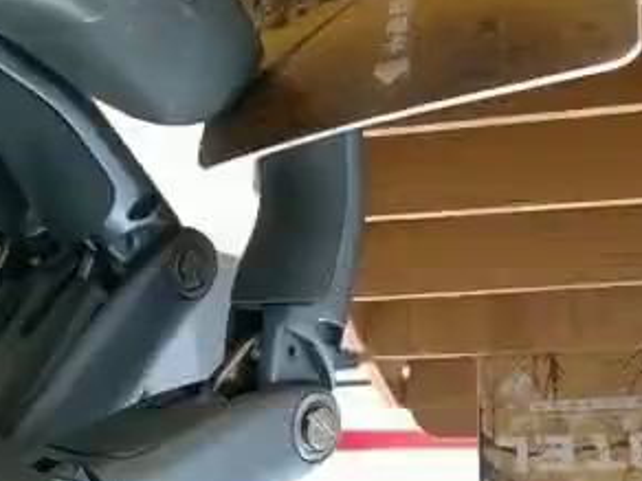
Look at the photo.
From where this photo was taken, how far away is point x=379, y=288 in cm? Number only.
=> 20.1
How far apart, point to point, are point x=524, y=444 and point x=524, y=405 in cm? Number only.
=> 0.9
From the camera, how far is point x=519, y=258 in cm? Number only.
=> 19.5
